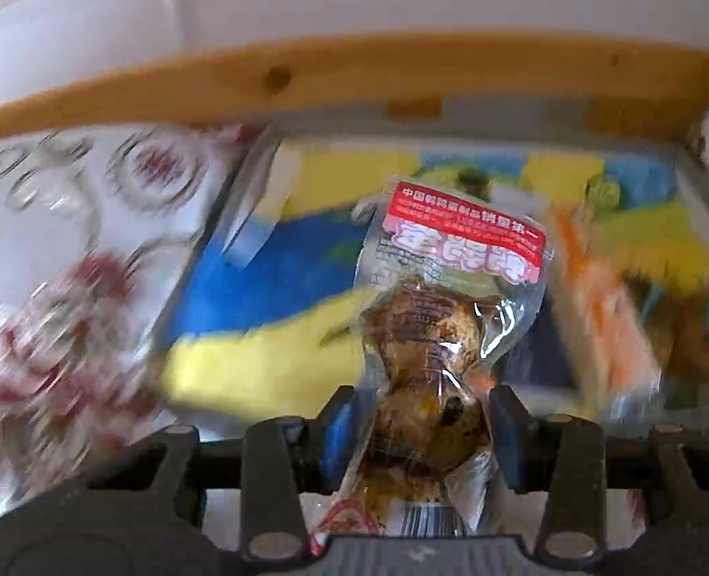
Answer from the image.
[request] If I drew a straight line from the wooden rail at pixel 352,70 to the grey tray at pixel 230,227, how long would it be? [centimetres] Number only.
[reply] 15.7
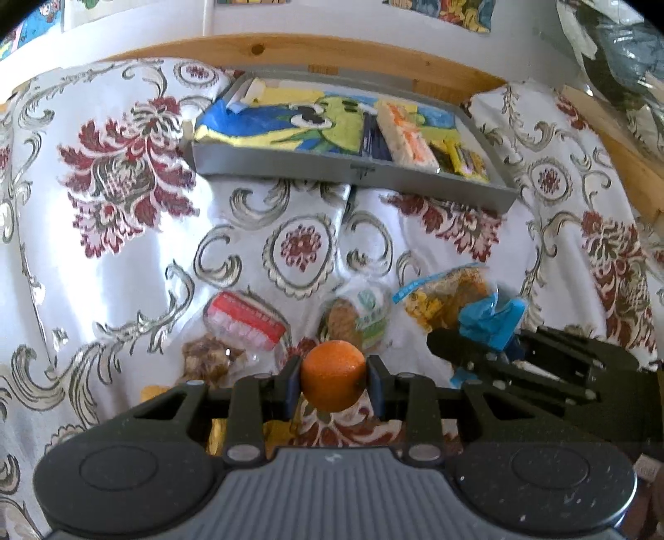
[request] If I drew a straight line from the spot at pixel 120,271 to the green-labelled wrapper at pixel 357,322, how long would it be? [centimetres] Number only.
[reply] 18.7
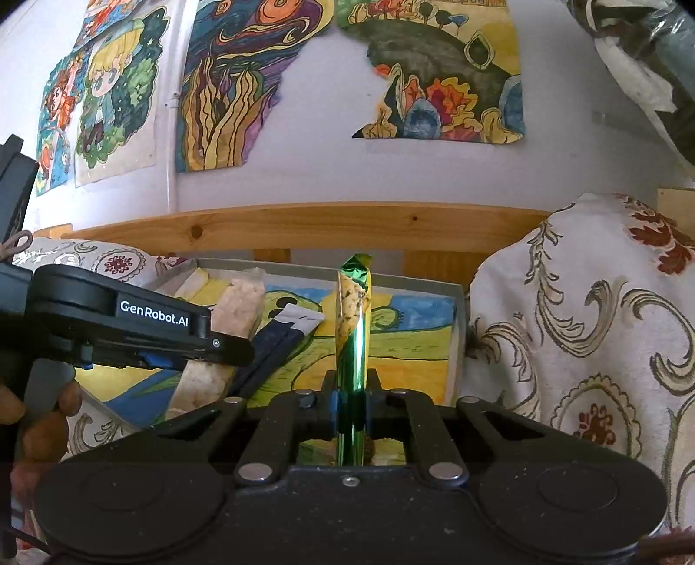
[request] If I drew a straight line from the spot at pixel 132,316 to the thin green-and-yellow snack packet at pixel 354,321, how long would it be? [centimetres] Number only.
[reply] 8.3
